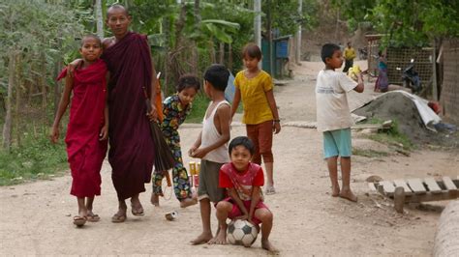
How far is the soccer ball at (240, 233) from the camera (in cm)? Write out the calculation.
Edges: (227, 233), (258, 233)
Physical span ≈ 21.4 cm
Span in pixels = 258 − 227 = 31 px
Focal length ≈ 1320 px
Depth = focal length × physical span / span in pixels = 1320 × 21.4 / 31 = 911.2 cm
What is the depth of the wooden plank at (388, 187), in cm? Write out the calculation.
Edges: (384, 180), (391, 193)
Physical span ≈ 15.8 cm
Span in pixels = √((391 − 384)² + (193 − 180)²) = 15 px
Depth = focal length × physical span / span in pixels = 1320 × 15.8 / 15 = 1390.4 cm
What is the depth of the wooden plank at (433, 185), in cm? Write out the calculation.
Edges: (427, 177), (437, 191)
Physical span ≈ 18.6 cm
Span in pixels = √((437 − 427)² + (191 − 177)²) = 17 px
Depth = focal length × physical span / span in pixels = 1320 × 18.6 / 17 = 1444.2 cm
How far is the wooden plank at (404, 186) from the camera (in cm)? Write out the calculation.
Edges: (393, 180), (411, 192)
Physical span ≈ 23.6 cm
Span in pixels = √((411 − 393)² + (192 − 180)²) = 22 px
Depth = focal length × physical span / span in pixels = 1320 × 23.6 / 22 = 1416.0 cm
